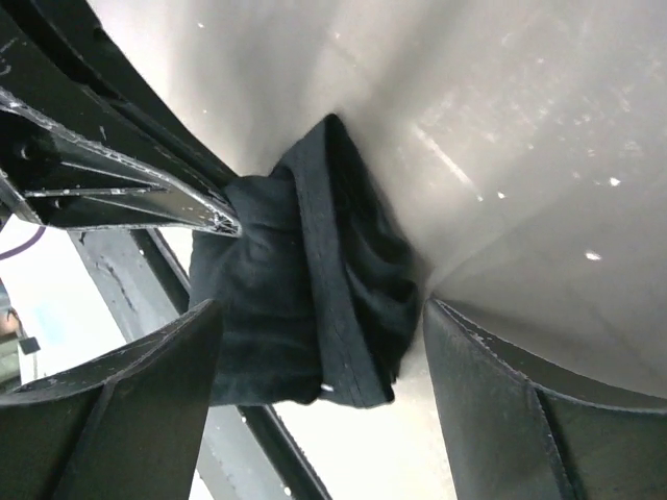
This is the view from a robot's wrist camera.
How far off is the surface at x=323, y=144 from the surface at x=197, y=183? Estimated: 5.0 centimetres.
Need to know how much deeper the surface at x=264, y=232 is than the surface at x=619, y=466. The surface at x=264, y=232 is 10.4 centimetres farther back.
what is distance of the surface at x=440, y=441 to the camera The depth is 16.6 centimetres.
Can you tell how far the surface at x=197, y=183 is from the camera? Depth: 15.5 centimetres.
How much further from the camera does the surface at x=323, y=144 appear to be than the surface at x=509, y=244? by 2.1 centimetres
If you stretched a string from the surface at x=440, y=441 straight to the surface at x=568, y=74, how long would it be? That's roughly 13.9 centimetres.
Say the depth of the surface at x=568, y=74. It's 10.5 centimetres away.
